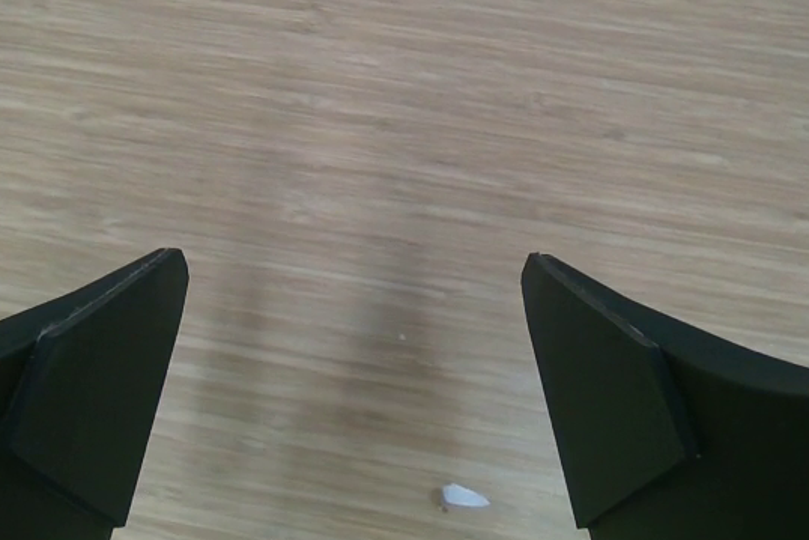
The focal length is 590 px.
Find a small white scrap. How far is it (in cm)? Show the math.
Pixel: (457, 495)
Edge pixels: (442, 493), (487, 498)
Size in the image = √((487 − 442)² + (498 − 493)²) = 45 px
True size ≈ 1.6 cm
Distance from the camera = focal length × true size ÷ size in the image = 590 × 1.6 ÷ 45 = 21.0 cm
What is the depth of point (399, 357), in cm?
22.7
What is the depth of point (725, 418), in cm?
6.9
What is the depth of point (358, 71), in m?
0.26
